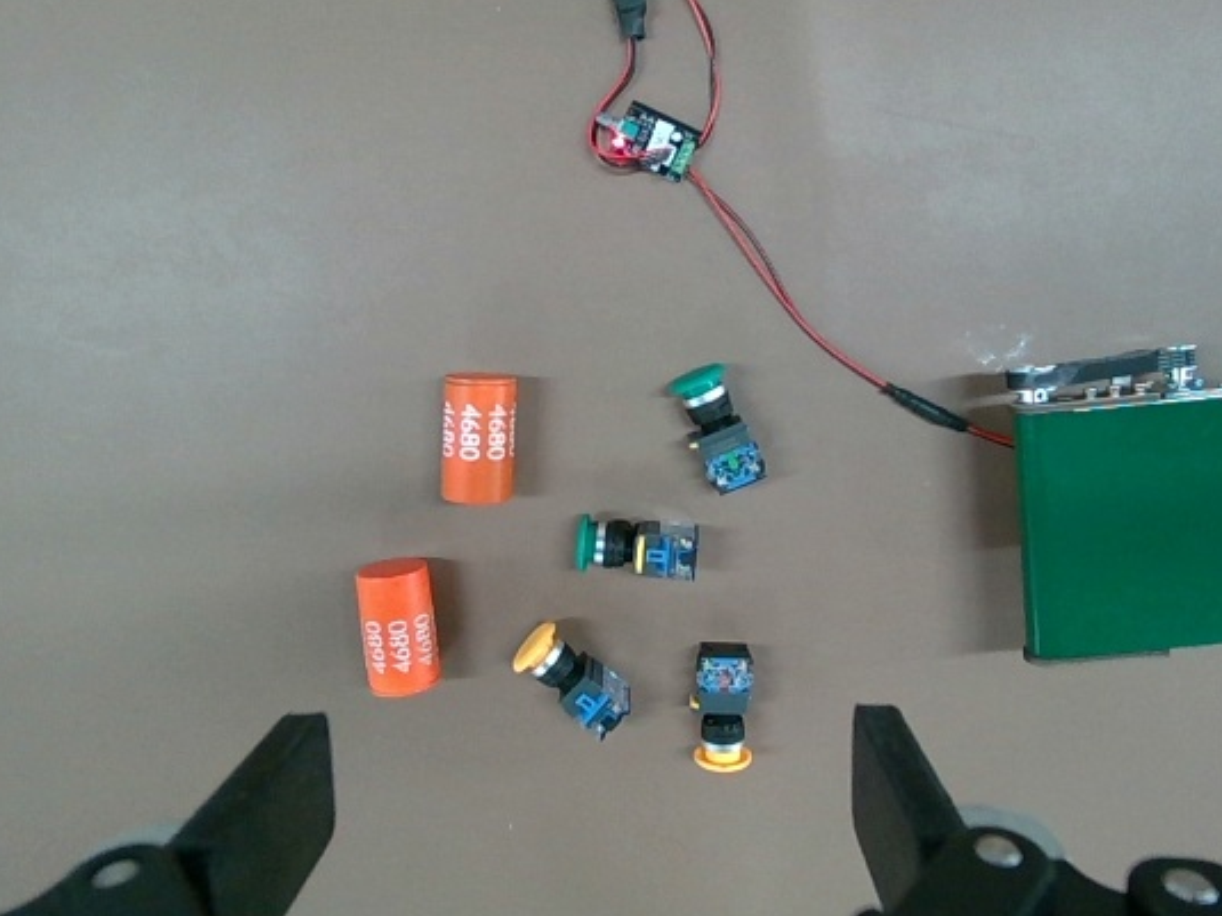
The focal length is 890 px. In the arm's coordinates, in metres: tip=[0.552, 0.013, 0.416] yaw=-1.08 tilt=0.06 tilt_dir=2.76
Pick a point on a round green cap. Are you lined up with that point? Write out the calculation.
Round green cap: pixel (695, 384)
Where the gripper would land: (667, 409)
Gap right in the picture: about 0.019 m
Gap up in the picture: about 0.021 m
Picture right, in the arm's axes = (cos(yaw), sin(yaw)) = (cos(-1.08), sin(-1.08)) = (0.471, -0.882)
Picture up, in the arm's axes = (-sin(yaw), cos(yaw)) = (0.882, 0.471)
Move = gap right * picture right + gap up * picture up = 0.019 * (0.471, -0.882) + 0.021 * (0.882, 0.471) = (0.027, -0.007) m
Goal = tip + move = (0.552, 0.013) + (0.027, -0.007) = (0.579, 0.006) m
Length of the move = sqrt(0.027^2 + (-0.007)^2) = 0.028 m
Lined up (within 0.02 m)? 0.028 >= 0.02, so no
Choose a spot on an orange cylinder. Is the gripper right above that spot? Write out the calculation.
Orange cylinder: pixel (476, 396)
Where the gripper would land: (667, 409)
Gap right in the picture: about -0.117 m
Gap up in the picture: about 0.016 m
Picture right, in the arm's axes = (cos(yaw), sin(yaw)) = (cos(-1.08), sin(-1.08)) = (0.471, -0.882)
Picture up, in the arm's axes = (-sin(yaw), cos(yaw)) = (0.882, 0.471)
Move = gap right * picture right + gap up * picture up = -0.117 * (0.471, -0.882) + 0.016 * (0.882, 0.471) = (-0.041, 0.111) m
Goal = tip + move = (0.552, 0.013) + (-0.041, 0.111) = (0.511, 0.124) m
Length of the move = sqrt((-0.041)^2 + 0.111^2) = 0.118 m
Lined up (within 0.02 m)? 0.118 >= 0.02, so no
